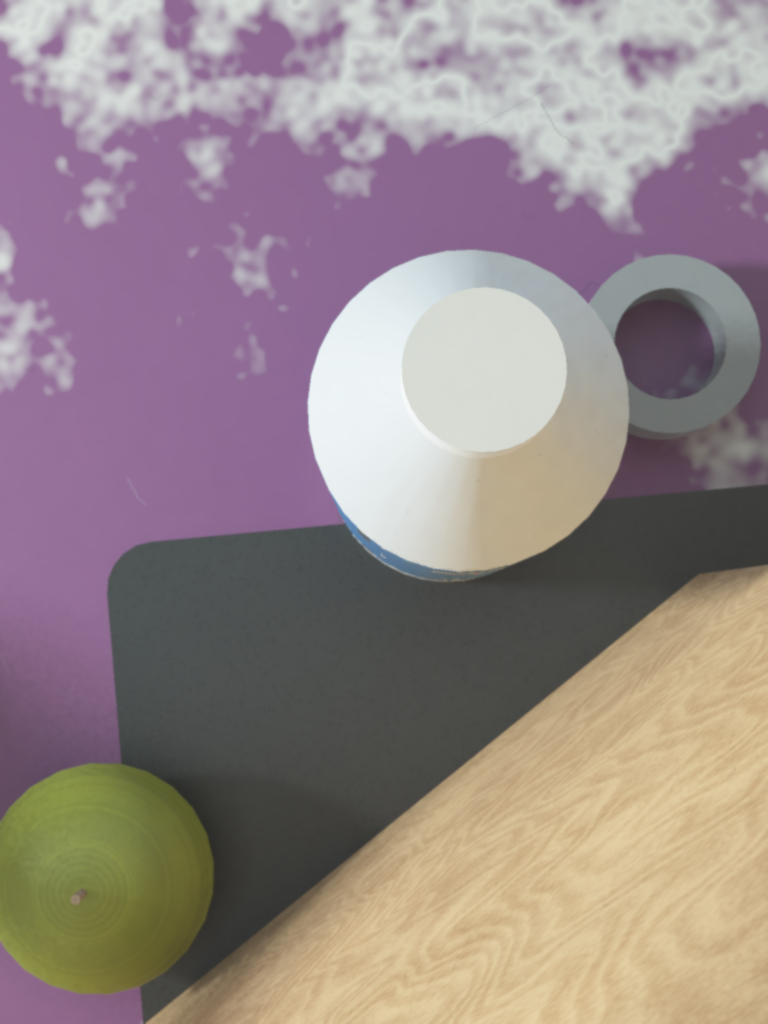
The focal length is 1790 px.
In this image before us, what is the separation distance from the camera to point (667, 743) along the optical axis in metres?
0.311

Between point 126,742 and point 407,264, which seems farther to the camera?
point 126,742

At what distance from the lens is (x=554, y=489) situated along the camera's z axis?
367 millimetres

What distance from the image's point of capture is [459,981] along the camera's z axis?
25.9 cm

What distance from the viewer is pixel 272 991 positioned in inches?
15.29

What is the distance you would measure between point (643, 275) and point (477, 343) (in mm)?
199

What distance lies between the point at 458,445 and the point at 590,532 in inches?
8.18

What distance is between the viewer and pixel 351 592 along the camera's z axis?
1.722 feet

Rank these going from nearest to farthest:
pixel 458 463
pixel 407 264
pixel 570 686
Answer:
pixel 458 463
pixel 407 264
pixel 570 686

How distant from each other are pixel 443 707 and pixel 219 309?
0.134 m

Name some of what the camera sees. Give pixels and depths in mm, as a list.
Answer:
- bottle [467, 413]: 324 mm

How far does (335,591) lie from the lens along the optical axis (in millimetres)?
525

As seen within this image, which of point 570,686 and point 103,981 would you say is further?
point 570,686

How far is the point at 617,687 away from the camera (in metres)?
0.427

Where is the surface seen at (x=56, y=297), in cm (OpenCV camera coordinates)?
(-9.7, -6.3, 53.1)

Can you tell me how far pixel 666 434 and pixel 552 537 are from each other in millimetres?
141

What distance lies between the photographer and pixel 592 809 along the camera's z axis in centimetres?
30.6

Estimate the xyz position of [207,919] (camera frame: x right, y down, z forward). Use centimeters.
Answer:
(-5.1, 11.8, 51.9)
